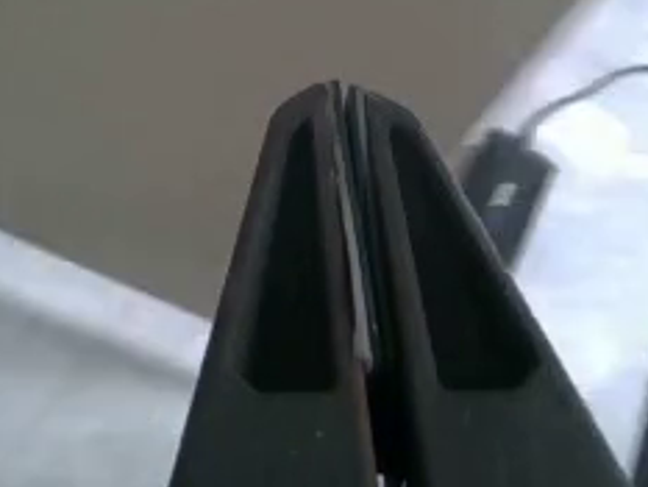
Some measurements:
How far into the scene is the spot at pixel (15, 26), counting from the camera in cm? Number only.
53.3
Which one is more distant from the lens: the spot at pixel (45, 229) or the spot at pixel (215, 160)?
spot at pixel (45, 229)
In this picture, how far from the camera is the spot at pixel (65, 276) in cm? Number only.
79.8
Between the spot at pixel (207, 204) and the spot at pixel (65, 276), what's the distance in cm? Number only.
24.6
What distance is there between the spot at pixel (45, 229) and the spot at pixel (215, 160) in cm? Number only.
19.0
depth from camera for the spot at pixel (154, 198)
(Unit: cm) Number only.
62.3
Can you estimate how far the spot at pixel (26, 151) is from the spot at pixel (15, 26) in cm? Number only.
11.4
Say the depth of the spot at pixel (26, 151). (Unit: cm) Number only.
62.3
